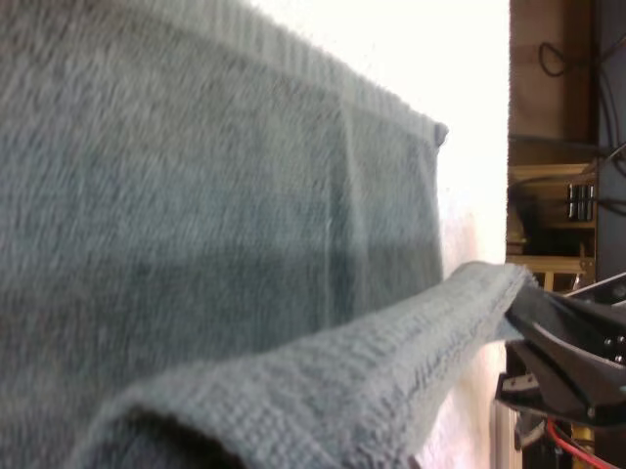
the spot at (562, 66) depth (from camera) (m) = 1.91
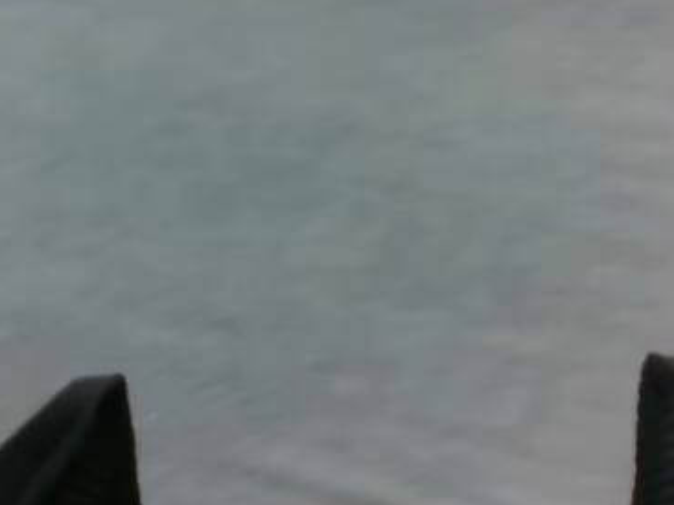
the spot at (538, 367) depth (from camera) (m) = 0.46
